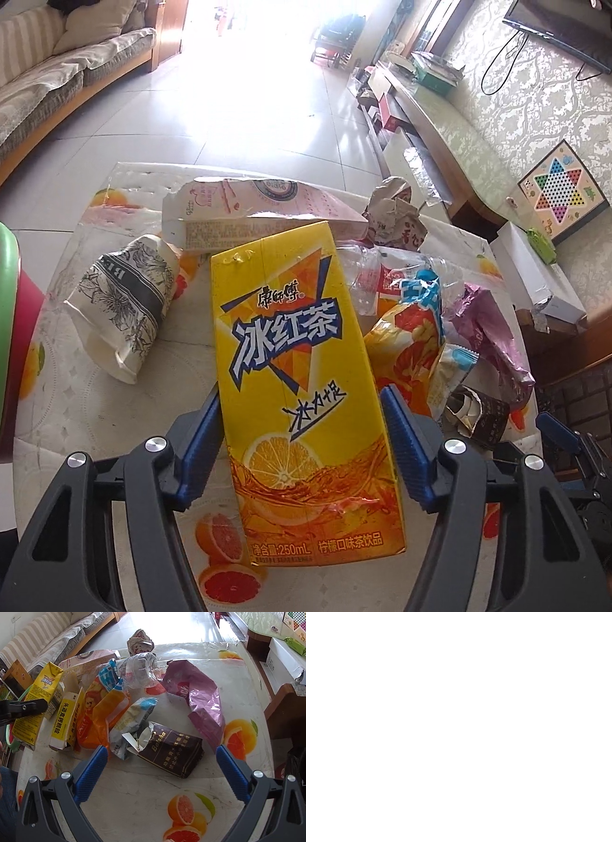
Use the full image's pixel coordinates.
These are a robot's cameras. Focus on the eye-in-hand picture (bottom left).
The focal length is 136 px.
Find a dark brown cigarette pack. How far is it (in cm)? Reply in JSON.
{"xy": [172, 750], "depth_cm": 14.3}
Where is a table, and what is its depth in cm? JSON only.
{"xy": [140, 801], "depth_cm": 13.5}
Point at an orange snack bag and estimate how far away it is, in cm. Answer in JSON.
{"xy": [101, 715], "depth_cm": 17.0}
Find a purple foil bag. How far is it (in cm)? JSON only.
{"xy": [196, 697], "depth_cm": 16.2}
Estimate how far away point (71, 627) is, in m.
1.269
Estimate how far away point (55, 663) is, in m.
0.938
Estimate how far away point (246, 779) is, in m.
0.061
